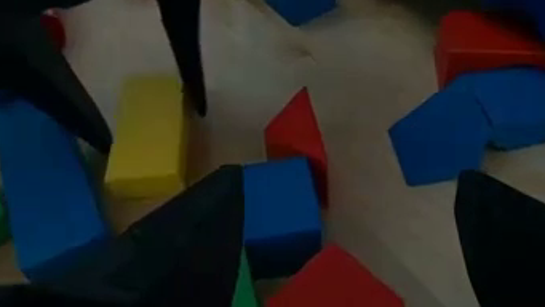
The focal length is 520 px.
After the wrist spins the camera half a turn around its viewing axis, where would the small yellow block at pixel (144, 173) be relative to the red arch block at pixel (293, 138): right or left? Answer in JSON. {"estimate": "right"}
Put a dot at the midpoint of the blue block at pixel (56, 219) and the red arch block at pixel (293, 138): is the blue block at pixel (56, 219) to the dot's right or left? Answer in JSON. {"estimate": "left"}
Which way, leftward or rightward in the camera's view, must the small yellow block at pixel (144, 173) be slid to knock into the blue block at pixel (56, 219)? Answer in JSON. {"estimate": "leftward"}
